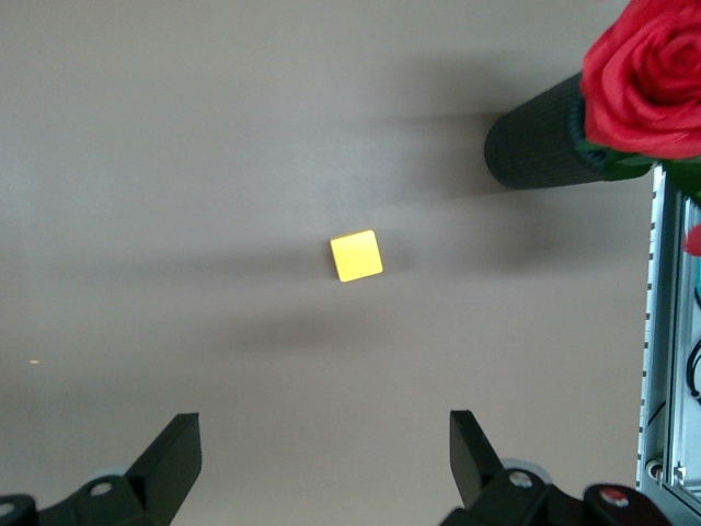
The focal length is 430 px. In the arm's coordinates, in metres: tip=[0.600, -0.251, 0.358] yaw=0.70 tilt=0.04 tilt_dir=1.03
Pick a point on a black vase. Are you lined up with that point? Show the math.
Black vase: at (537, 144)
Going straight down, the gripper lands at: (330, 282)
Gap right in the picture ≈ 0.196 m
Gap up in the picture ≈ 0.145 m
Picture right, in the arm's axes = (cos(yaw), sin(yaw)) = (cos(0.70), sin(0.70)) = (0.765, 0.644)
Picture up, in the arm's axes = (-sin(yaw), cos(yaw)) = (-0.644, 0.765)
Move = gap right * picture right + gap up * picture up = 0.196 * (0.765, 0.644) + 0.145 * (-0.644, 0.765) = (0.057, 0.237) m
Goal = tip + move = (0.600, -0.251) + (0.057, 0.237) = (0.657, -0.014) m
Distance to move = sqrt(0.057^2 + 0.237^2) = 0.244 m
Lined up (within 0.02 m)? 0.244 >= 0.02, so no
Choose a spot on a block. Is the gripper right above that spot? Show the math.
Block: at (356, 255)
Going straight down, the gripper lands at: (330, 282)
Gap right in the picture ≈ 0.031 m
Gap up in the picture ≈ 0.037 m
Picture right, in the arm's axes = (cos(yaw), sin(yaw)) = (cos(0.70), sin(0.70)) = (0.765, 0.644)
Picture up, in the arm's axes = (-sin(yaw), cos(yaw)) = (-0.644, 0.765)
Move = gap right * picture right + gap up * picture up = 0.031 * (0.765, 0.644) + 0.037 * (-0.644, 0.765) = (0.000, 0.048) m
Goal = tip + move = (0.600, -0.251) + (0.000, 0.048) = (0.600, -0.203) m
Distance to move = sqrt(0.000^2 + 0.048^2) = 0.048 m
Lined up (within 0.02 m)? 0.048 >= 0.02, so no
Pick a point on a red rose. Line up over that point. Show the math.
Red rose: at (645, 66)
Going straight down, the gripper lands at: (330, 282)
Gap right in the picture ≈ 0.196 m
Gap up in the picture ≈ 0.167 m
Picture right, in the arm's axes = (cos(yaw), sin(yaw)) = (cos(0.70), sin(0.70)) = (0.765, 0.644)
Picture up, in the arm's axes = (-sin(yaw), cos(yaw)) = (-0.644, 0.765)
Move = gap right * picture right + gap up * picture up = 0.196 * (0.765, 0.644) + 0.167 * (-0.644, 0.765) = (0.042, 0.254) m
Goal = tip + move = (0.600, -0.251) + (0.042, 0.254) = (0.642, 0.003) m
Distance to move = sqrt(0.042^2 + 0.254^2) = 0.257 m
Lined up before the move (within 0.02 m)? 0.257 >= 0.02, so no
